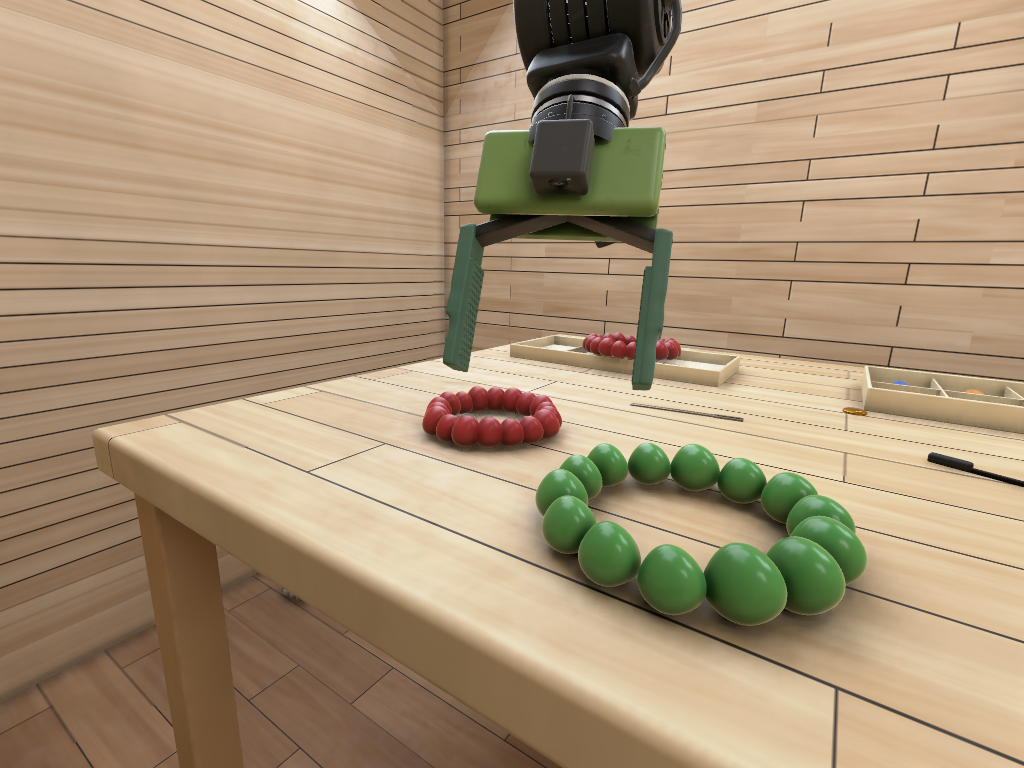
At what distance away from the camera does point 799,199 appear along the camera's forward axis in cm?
126.9

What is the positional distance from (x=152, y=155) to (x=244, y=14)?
443 mm

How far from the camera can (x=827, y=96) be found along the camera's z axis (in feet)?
3.94

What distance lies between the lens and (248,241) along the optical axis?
1.32 m

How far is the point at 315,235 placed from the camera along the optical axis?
4.845ft

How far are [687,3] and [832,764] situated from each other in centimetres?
167.3

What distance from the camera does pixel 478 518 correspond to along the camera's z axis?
1.181 feet

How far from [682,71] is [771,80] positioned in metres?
0.24

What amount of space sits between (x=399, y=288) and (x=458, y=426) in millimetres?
1398

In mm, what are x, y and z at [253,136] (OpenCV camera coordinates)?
(-674, -645, 1287)

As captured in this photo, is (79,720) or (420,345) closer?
(79,720)

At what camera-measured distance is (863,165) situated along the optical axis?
1.19 m

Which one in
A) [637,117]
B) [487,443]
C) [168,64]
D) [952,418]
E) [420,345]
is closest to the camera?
[487,443]

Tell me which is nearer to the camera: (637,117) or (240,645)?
(240,645)

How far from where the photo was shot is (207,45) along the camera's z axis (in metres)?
1.17

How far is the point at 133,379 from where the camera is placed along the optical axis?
1147 millimetres

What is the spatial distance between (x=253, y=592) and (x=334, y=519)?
1.31 meters

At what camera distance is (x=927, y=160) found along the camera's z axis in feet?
3.68

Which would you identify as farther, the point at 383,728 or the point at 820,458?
the point at 383,728

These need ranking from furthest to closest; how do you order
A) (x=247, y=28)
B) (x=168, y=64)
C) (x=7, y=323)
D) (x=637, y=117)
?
(x=637, y=117)
(x=247, y=28)
(x=168, y=64)
(x=7, y=323)

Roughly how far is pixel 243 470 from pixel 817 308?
53.96 inches

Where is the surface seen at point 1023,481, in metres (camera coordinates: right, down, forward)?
(0.455, 0.087, 0.439)

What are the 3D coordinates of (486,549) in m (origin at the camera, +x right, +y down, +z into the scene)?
(-0.017, 0.108, 0.321)
